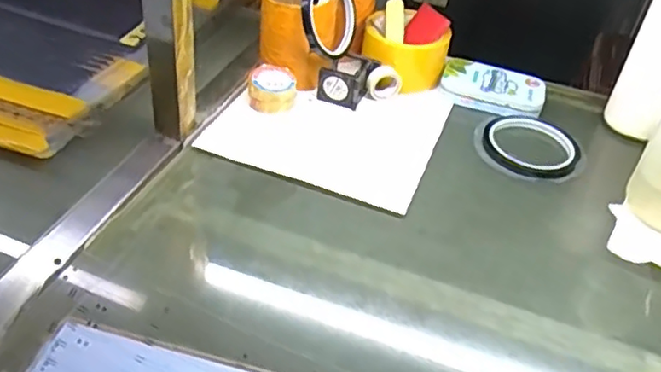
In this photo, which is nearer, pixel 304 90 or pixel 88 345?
pixel 88 345

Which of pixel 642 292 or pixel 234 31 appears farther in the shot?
pixel 234 31

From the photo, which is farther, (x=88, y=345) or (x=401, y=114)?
(x=401, y=114)

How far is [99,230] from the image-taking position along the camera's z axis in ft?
1.631

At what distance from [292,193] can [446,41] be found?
0.874ft

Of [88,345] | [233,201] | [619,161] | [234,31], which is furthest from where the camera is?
[234,31]

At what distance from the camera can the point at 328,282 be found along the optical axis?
0.475 metres

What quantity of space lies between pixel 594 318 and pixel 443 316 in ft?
0.387

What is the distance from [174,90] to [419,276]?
0.874ft

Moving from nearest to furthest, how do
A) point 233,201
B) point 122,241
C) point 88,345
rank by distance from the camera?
point 88,345 < point 122,241 < point 233,201

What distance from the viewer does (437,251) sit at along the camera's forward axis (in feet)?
1.666

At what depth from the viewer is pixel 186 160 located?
575mm

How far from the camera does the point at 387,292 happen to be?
47.1 centimetres

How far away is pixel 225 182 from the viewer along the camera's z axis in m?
0.552

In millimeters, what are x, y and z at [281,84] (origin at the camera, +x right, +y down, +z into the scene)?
(-51, -106, 636)

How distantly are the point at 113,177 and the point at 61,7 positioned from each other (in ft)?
1.540

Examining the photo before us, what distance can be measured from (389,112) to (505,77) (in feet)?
0.453

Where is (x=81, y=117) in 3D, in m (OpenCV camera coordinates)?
(-0.241, -0.066, 0.589)

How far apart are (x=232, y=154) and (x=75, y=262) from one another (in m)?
0.188

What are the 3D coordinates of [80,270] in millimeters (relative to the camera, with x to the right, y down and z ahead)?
(-186, 63, 460)

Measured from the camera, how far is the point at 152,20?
19.87 inches

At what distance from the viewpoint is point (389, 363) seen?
433mm

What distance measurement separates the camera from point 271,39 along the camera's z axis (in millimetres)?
645
